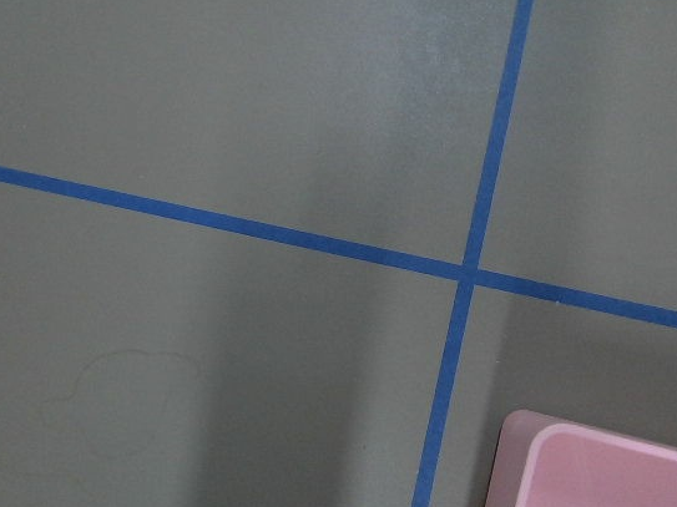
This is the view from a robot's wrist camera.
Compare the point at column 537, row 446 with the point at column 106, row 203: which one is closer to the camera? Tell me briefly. The point at column 537, row 446, I think.
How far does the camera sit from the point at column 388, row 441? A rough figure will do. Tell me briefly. Somewhere near 14 in.
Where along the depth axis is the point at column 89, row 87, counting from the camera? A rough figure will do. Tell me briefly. Around 16 in.
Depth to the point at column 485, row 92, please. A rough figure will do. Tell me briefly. Somewhere near 15 in.
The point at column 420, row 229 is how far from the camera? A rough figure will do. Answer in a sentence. That's 14 in.
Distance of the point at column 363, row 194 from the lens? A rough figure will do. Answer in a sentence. I'd estimate 15 in.
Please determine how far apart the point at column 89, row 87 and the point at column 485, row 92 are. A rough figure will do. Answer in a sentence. The distance is about 10 in.
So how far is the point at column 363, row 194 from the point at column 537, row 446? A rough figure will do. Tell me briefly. About 7 in apart.
